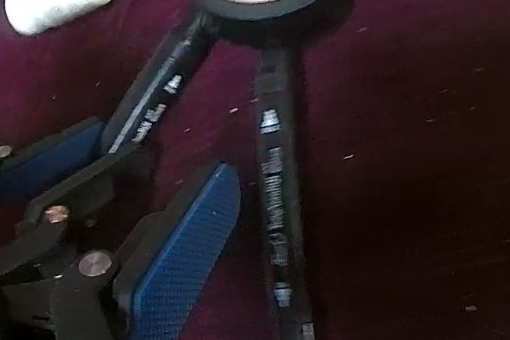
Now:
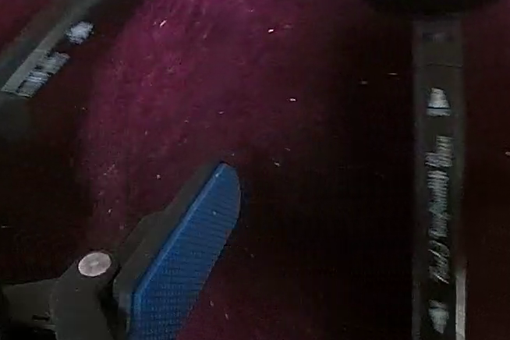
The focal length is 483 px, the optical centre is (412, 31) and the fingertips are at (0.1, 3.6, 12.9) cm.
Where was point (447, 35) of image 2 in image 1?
[279, 65]
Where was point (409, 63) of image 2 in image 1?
[254, 92]
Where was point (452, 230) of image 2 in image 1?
[289, 222]
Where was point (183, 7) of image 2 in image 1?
[112, 68]
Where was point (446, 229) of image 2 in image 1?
[282, 222]
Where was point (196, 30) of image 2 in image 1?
[123, 85]
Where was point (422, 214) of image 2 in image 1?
[265, 213]
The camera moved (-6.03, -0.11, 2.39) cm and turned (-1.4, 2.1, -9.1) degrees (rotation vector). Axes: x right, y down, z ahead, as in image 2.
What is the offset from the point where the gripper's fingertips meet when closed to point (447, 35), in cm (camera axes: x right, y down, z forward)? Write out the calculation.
Same point in image 1: (279, 65)
Lens distortion: small
Corrected for the turn = (279, 65) rotated by (1.4, -2.1, 9.1) degrees = (257, 30)
Disparity in x = 257 - 447 = -190 px
Pixels from centre = 257 - 412 = -155 px
Depth = (focal length * move right - pixels from centre * move ahead) / disparity = (483 * (-6.03) - (-155) * 2.39) / (-190) = (-2912.49 - (-370.45)) / (-190) = -2542.04 / (-190) = 13.4 cm
Right of the camera = (x - centre x) * depth / focal length = (447 - 412) * 13.4 / 483 = 1.0 cm
Down from the camera = (y - centre y) * depth / focal length = (35 - 31) * 13.4 / 483 = 0.1 cm
From the fingertips = (right, down, depth) - fingertips = (1.0, 0.1, 13.4) - (0.1, 3.6, 12.9) = (0.9, -3.5, 0.5) cm
If I closed now, would that point be between the fingertips? no
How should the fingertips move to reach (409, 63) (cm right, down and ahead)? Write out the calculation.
Same point in image 1: (254, 92)
Lens distortion: small
Corrected for the turn = (254, 92) rotated by (1.4, -2.1, 9.1) degrees = (228, 53)
Disparity in x = 228 - 409 = -181 px
Pixels from centre = 228 - 412 = -184 px
Depth = (focal length * move right - pixels from centre * move ahead) / disparity = (483 * (-6.03) - (-184) * 2.39) / (-181) = (-2912.49 - (-439.76)) / (-181) = -2472.73 / (-181) = 13.7 cm
Right of the camera = (x - centre x) * depth / focal length = (409 - 412) * 13.7 / 483 = -0.1 cm
Down from the camera = (y - centre y) * depth / focal length = (63 - 31) * 13.7 / 483 = 0.9 cm
From the fingertips = (right, down, depth) - fingertips = (-0.1, 0.9, 13.7) - (0.1, 3.6, 12.9) = (-0.2, -2.7, 0.8) cm
If I closed now, would that point be between the fingertips? no
